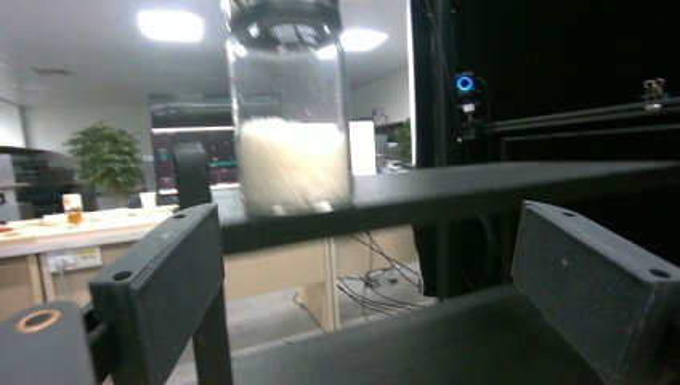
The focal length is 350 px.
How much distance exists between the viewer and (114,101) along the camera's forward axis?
16.203 ft

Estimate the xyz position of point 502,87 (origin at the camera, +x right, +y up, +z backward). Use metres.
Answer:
(0.582, 0.370, -1.223)

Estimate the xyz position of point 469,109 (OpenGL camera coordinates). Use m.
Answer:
(0.489, 0.307, -1.294)

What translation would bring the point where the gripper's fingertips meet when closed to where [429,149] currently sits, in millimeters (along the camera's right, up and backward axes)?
(367, 182, -1334)

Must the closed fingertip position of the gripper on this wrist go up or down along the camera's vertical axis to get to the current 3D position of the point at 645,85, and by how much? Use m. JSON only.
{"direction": "up", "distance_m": 0.271}

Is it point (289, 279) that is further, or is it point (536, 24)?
point (289, 279)

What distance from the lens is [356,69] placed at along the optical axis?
464.1cm

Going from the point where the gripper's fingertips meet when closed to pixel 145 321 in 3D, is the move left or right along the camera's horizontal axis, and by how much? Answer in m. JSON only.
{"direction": "left", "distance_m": 0.048}

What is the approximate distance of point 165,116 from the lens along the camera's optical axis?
3772 millimetres

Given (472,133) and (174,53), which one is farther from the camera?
(174,53)

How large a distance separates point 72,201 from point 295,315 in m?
1.337

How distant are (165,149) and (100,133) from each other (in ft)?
7.457

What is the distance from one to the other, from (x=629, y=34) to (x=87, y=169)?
3989mm

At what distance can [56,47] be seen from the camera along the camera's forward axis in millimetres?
3489

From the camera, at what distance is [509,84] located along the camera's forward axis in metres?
1.199

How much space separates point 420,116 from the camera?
142.1 cm

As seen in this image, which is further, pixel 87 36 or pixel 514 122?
pixel 87 36

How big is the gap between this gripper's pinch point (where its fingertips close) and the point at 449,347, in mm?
619

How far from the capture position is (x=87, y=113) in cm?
480.0

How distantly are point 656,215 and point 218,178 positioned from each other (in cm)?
174.3

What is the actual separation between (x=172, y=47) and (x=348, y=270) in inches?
128.72

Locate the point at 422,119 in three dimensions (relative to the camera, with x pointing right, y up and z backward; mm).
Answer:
(346, 297, -1423)

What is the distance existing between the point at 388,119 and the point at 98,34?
134.95 inches

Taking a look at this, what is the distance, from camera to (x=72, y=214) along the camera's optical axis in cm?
142.1

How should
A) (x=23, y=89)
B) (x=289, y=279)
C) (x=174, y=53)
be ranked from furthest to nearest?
1. (x=23, y=89)
2. (x=174, y=53)
3. (x=289, y=279)

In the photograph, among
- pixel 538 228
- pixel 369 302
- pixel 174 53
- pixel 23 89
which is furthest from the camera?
pixel 23 89

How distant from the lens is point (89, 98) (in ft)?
15.810
